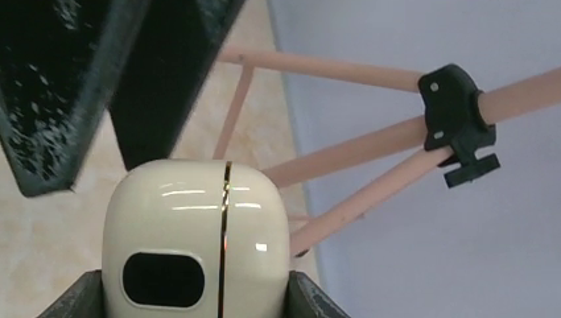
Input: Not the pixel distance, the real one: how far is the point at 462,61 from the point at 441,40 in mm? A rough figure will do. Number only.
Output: 33
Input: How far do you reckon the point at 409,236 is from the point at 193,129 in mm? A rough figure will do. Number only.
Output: 266
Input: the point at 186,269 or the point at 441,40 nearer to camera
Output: point at 186,269
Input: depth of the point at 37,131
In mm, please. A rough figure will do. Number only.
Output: 112
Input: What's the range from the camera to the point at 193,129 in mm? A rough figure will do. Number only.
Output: 582
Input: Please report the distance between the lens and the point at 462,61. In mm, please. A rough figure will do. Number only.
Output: 617
